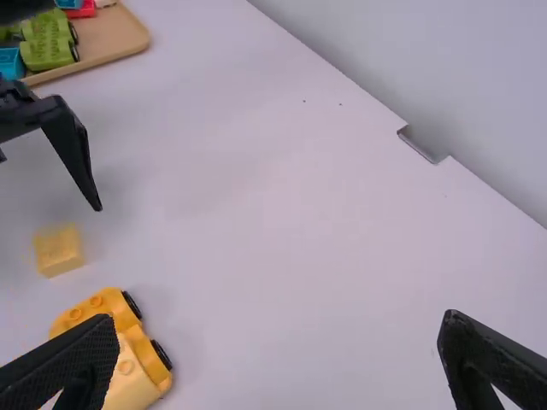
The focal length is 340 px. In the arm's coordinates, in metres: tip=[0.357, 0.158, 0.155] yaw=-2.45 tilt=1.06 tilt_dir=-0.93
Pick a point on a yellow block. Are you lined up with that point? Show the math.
Yellow block: at (57, 247)
Where the gripper would land if lowered vertically: (256, 400)
Gap right in the image ≈ -0.178 m
Gap up in the image ≈ 0.113 m
Image right, in the arm's axes = (cos(yaw), sin(yaw)) = (cos(-2.45), sin(-2.45)) = (-0.770, -0.638)
Image up, in the arm's axes = (-sin(yaw), cos(yaw)) = (0.638, -0.770)
Move = gap right × image right + gap up × image up = -0.178 × (-0.770, -0.638) + 0.113 × (0.638, -0.770) = (0.209, 0.027) m
New position = tip + move = (0.357, 0.158) + (0.209, 0.027) = (0.566, 0.185) m
Distance to move = √(0.209² + 0.027²) = 0.211 m
Lined up (within 0.02 m)? 0.211 ≥ 0.02, so no
